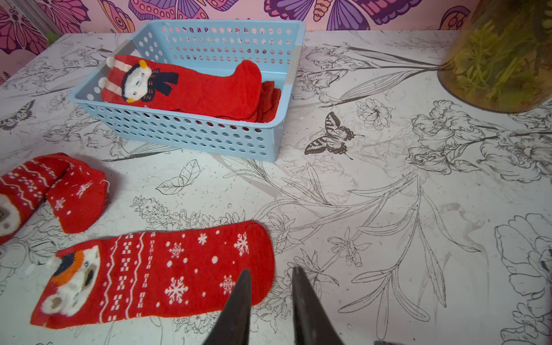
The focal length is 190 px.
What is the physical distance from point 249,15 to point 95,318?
0.587 metres

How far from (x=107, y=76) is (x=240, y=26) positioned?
0.217 meters

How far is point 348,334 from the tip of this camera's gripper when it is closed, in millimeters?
143

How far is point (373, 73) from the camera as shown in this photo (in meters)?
0.358

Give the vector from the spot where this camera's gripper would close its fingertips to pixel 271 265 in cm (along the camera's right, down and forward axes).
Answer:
(0.0, 4.7, 11.7)

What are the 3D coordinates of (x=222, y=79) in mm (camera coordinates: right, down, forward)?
(-77, -134, 310)

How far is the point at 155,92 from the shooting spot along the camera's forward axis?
29.8 cm

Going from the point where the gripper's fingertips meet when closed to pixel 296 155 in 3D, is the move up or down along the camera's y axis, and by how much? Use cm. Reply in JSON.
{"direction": "up", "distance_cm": 6.9}

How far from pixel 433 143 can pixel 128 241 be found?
417 millimetres

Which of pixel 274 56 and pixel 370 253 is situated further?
pixel 274 56

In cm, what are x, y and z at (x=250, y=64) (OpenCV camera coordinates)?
(-2.8, -13.6, 27.0)

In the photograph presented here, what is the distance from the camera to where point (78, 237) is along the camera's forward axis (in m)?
0.252

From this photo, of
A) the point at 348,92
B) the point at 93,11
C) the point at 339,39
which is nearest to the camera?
the point at 348,92

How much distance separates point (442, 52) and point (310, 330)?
51.0 cm

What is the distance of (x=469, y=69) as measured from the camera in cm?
28.8

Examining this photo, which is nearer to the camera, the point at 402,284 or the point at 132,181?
the point at 402,284

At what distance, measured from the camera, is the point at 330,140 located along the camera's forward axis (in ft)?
0.952

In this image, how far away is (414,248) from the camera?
210 mm

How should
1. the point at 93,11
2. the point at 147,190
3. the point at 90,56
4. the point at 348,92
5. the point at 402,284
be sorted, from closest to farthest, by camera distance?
1. the point at 402,284
2. the point at 147,190
3. the point at 348,92
4. the point at 90,56
5. the point at 93,11

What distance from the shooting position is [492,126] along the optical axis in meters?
0.278

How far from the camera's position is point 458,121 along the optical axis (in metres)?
0.288

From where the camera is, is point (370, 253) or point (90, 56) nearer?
point (370, 253)

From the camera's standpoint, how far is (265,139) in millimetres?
231

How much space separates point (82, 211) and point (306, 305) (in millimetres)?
322

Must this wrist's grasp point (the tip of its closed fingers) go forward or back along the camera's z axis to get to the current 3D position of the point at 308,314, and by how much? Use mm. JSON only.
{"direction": "back", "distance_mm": 29}

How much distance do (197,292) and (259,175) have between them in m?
0.144

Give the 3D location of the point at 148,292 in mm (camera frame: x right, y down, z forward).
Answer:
(-130, 122, 205)
